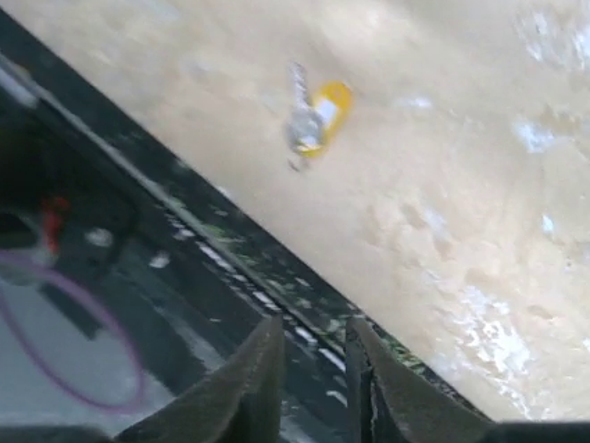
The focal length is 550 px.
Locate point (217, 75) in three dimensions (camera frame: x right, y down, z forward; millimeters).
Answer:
(-51, -96, 372)

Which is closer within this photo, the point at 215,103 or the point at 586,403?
the point at 586,403

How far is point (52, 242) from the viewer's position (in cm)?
43.4

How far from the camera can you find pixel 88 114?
1.395 ft

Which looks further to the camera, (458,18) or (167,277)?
(167,277)

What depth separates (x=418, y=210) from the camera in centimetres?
32.3

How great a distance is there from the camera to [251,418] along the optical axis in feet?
0.325

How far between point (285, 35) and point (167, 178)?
13.1 cm

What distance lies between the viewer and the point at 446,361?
12.67 inches

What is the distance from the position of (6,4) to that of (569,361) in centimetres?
47.8

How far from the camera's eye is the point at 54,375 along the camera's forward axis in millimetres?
453

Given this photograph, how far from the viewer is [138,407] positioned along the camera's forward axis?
0.418 meters

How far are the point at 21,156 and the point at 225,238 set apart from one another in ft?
0.507

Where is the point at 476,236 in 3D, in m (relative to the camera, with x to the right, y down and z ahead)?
(0.104, 0.009, 0.310)

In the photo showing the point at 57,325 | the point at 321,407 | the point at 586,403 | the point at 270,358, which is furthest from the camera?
the point at 57,325

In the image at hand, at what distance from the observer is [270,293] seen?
0.370 metres

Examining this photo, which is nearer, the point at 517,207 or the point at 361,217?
the point at 517,207

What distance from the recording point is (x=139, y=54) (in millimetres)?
397

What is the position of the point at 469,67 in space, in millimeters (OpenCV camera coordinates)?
(97, -85, 306)

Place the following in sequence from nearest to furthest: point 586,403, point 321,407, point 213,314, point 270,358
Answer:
point 270,358
point 586,403
point 321,407
point 213,314

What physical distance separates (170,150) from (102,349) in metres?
0.167

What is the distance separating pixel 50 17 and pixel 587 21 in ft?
1.209

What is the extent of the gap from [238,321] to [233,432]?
302 mm
